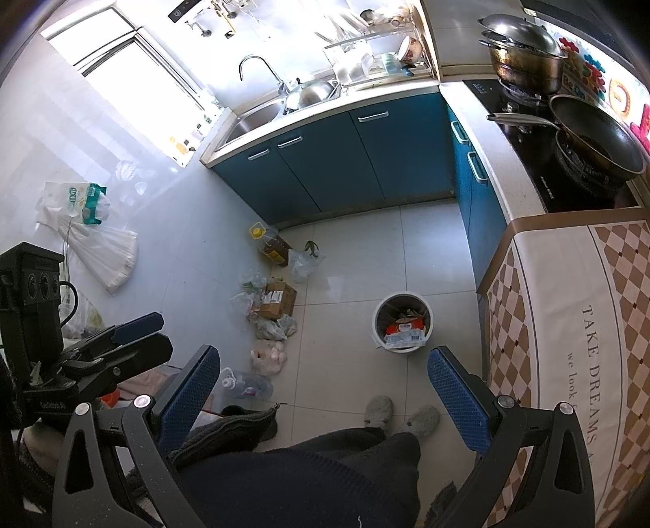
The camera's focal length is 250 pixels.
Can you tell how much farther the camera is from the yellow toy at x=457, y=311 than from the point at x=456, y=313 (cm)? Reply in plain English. I can't see the yellow toy here.
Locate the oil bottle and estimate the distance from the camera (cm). x=269, y=243, 147 centimetres
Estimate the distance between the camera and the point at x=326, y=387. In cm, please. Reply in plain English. 116 centimetres.
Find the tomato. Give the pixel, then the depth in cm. The camera can't see the tomato from here.
